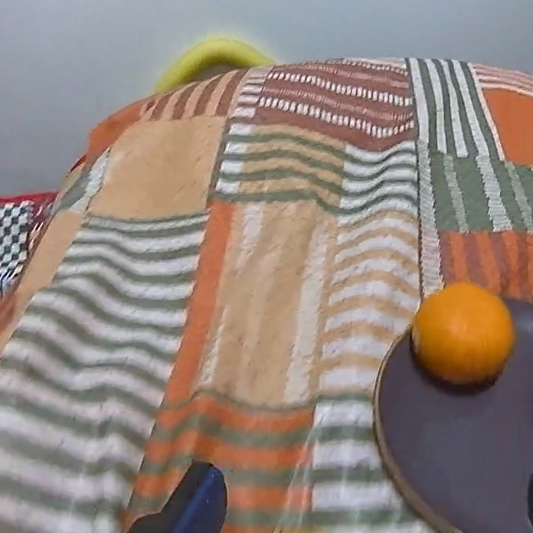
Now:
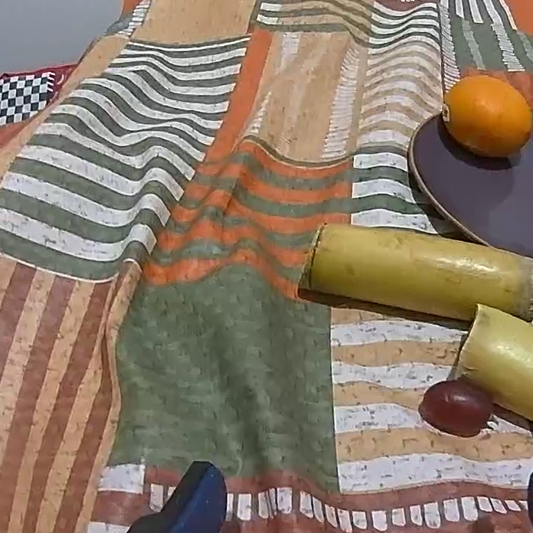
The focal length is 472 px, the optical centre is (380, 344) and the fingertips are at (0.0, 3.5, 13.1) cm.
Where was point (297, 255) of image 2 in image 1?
out of view
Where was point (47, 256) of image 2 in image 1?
out of view
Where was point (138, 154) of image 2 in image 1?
[95, 403]
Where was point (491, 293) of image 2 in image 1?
out of view
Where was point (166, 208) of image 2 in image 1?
[127, 484]
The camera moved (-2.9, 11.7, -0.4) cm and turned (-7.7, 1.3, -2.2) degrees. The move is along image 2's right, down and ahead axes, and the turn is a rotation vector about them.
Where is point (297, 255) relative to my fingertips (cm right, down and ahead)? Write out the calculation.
Same point in image 1: out of view, so can't triangulate
Depth ≈ 24.5 cm
Right of the camera = (x - centre x) · depth / focal length = (297 - 380) · 24.5 / 472 = -4.3 cm
Down from the camera = (y - centre y) · depth / focal length = (255 - 344) · 24.5 / 472 = -4.6 cm
Offset = (right, down, depth) - fingertips = (-4.3, -4.6, 24.5) - (0.0, 3.5, 13.1) = (-4.3, -8.1, 11.4) cm
Would the fingertips close on that exact spot? no
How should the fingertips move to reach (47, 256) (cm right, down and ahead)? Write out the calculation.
Same point in image 1: out of view, so can't triangulate
Depth ≈ 20.1 cm
Right of the camera ≈ -17.6 cm
Down from the camera ≈ -4.6 cm
Offset = (right, down, depth) - fingertips = (-17.6, -4.6, 20.1) - (0.0, 3.5, 13.1) = (-17.6, -8.1, 7.0) cm
Would the fingertips close on that exact spot? no
